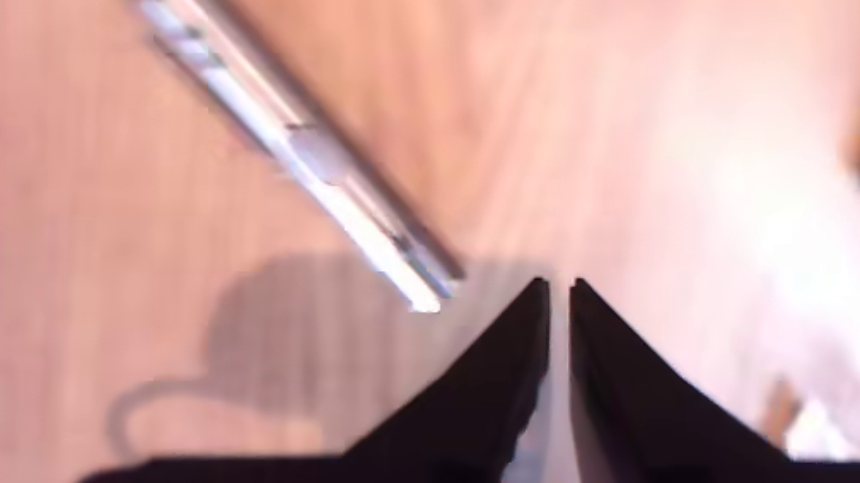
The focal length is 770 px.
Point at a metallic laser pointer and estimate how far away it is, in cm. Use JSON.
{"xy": [197, 24], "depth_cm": 15.6}
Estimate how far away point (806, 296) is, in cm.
24.2
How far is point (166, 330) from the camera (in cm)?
17.3
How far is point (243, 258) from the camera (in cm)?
17.8
